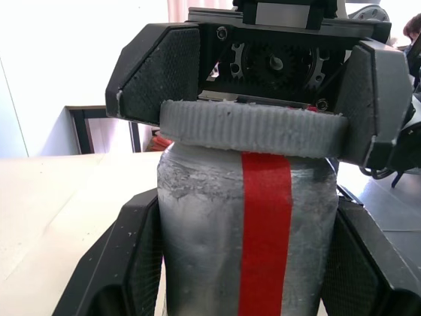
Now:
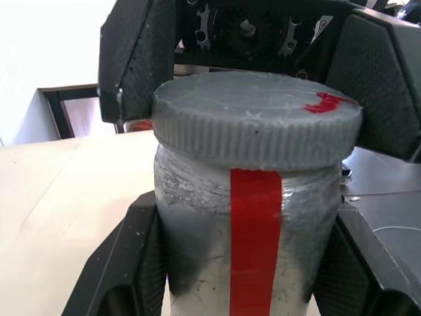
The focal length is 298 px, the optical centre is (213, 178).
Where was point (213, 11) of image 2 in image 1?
[247, 47]
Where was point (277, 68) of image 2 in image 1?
[296, 95]
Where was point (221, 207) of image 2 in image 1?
moved
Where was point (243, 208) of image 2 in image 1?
moved
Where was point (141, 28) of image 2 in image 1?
moved
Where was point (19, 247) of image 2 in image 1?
[40, 250]
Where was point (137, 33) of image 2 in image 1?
moved
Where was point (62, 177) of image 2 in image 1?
[83, 188]
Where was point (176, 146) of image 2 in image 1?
moved
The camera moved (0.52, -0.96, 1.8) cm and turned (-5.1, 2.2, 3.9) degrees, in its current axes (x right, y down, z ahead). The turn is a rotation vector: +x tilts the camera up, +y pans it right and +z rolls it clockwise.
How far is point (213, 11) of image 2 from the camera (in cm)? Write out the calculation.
In image 1: (247, 47)
Lens distortion: small
With the camera's turn undone = (247, 47) rotated by (5.1, -2.2, -3.9) degrees = (226, 13)
Disparity in x = 226 - 213 = 13 px
Pixels from centre = 226 - 213 = 13 px
Depth = (focal length * move right - pixels from centre * move ahead) / disparity = (298 * 0.52 - 13 * 1.8) / 13 = (154.96 - 23.4) / 13 = 131.56 / 13 = 10.1 cm
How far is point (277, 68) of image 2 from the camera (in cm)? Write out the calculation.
In image 1: (296, 95)
Lens distortion: small
With the camera's turn undone = (296, 95) rotated by (5.1, -2.2, -3.9) degrees = (279, 61)
Disparity in y = 61 - 68 = -7 px, too small to triangulate
Depth ~ 11.1 cm
